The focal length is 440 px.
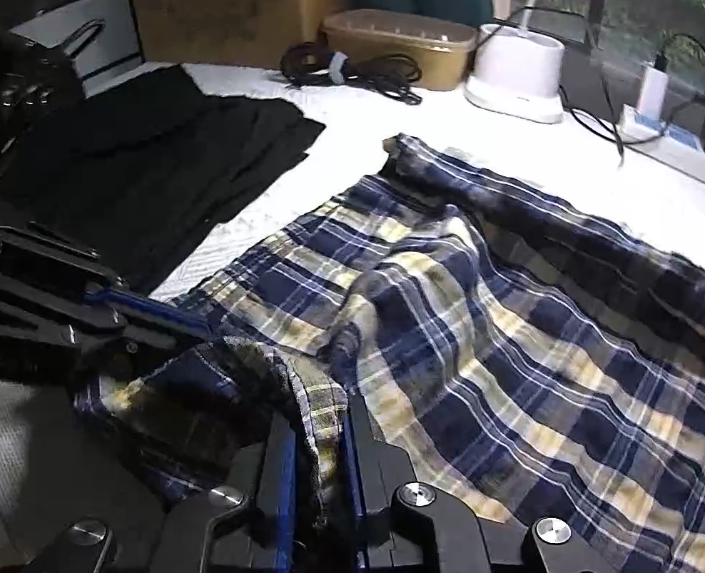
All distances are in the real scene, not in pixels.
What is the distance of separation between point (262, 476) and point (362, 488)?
0.82 inches

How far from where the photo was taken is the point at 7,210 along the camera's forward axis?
0.159 meters

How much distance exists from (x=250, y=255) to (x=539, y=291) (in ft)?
0.507

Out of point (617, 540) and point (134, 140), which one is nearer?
point (617, 540)

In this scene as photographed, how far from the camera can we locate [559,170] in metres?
0.325

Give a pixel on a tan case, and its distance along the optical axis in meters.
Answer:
(400, 47), 0.401 meters

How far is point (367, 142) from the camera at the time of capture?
1.124ft

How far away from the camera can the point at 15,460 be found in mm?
153

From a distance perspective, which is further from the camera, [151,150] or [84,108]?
[84,108]

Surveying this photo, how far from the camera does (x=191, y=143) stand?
305 mm

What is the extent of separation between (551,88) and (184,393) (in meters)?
0.455

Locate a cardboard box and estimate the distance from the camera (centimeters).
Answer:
(236, 4), 41.5 centimeters

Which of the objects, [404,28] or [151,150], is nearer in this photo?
[151,150]

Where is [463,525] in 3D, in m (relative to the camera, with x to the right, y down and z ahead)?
(0.020, 0.041, 0.067)

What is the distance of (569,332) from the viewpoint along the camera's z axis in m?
0.193

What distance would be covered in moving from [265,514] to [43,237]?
0.555 ft

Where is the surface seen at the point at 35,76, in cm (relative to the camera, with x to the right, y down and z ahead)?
(-10.9, -7.5, 11.2)

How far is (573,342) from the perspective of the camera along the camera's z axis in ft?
0.622

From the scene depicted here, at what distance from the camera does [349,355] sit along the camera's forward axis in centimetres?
15.1
